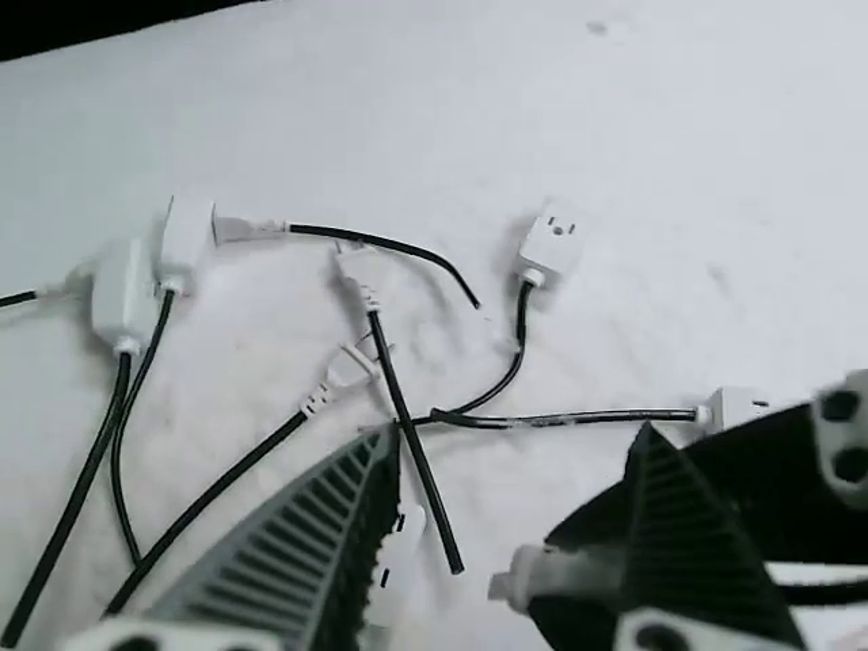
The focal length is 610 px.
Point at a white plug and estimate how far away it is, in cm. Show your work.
Pixel: (549, 251)
Endpoints: (529, 232), (578, 259)
Size in pixels = √((578 − 529)² + (259 − 232)²) = 56 px
Actual size ≈ 2.9 cm
Depth = focal length × actual size ÷ size in pixels = 610 × 2.9 ÷ 56 = 31.6 cm
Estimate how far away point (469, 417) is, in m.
0.281
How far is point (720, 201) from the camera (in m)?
0.363
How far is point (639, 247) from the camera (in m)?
0.344
